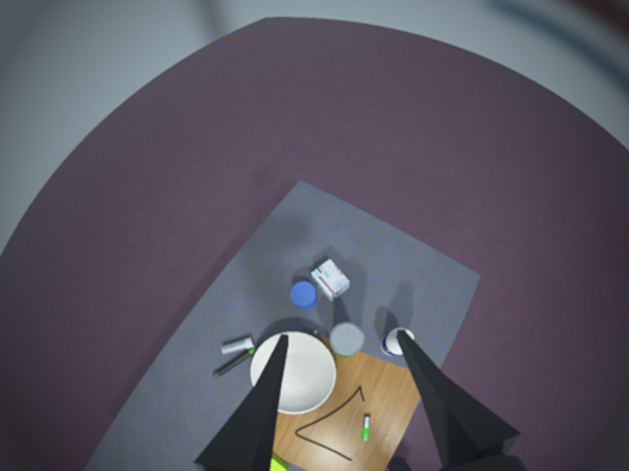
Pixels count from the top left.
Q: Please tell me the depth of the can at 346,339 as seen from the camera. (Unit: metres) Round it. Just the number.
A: 0.37
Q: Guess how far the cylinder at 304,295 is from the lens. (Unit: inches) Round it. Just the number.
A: 20
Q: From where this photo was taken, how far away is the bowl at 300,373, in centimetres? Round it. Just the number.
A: 46
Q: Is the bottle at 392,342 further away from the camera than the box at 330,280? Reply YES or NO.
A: NO.
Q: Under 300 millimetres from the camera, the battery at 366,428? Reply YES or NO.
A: NO.
